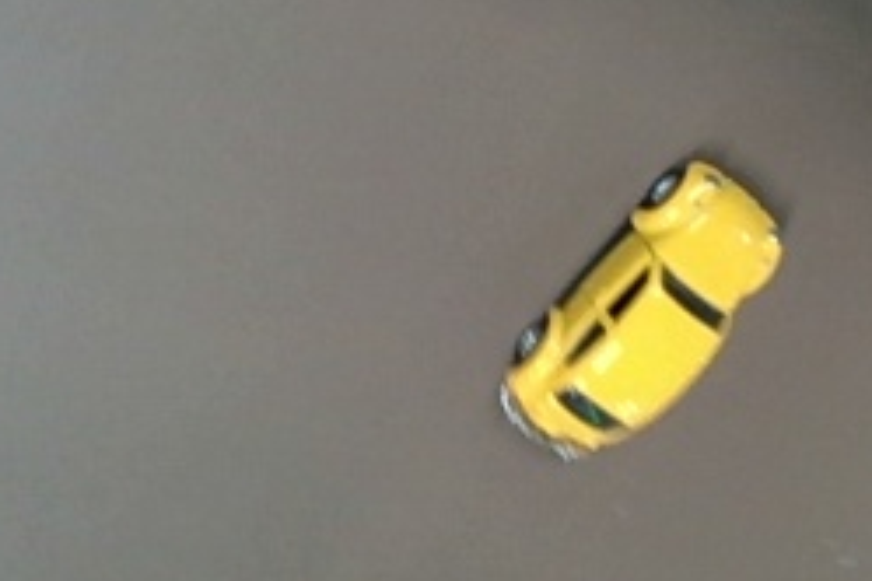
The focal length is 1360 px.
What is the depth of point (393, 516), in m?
0.475
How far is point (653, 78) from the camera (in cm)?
45.0
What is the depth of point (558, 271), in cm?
46.3
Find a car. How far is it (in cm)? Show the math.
Location: (628, 337)
Edge pixels: (535, 440), (752, 193)
Size in the image = √((752 − 535)² + (440 − 193)²) = 329 px
Actual size ≈ 11.3 cm
Distance from the camera = focal length × actual size / size in the image = 1360 × 11.3 / 329 = 46.7 cm
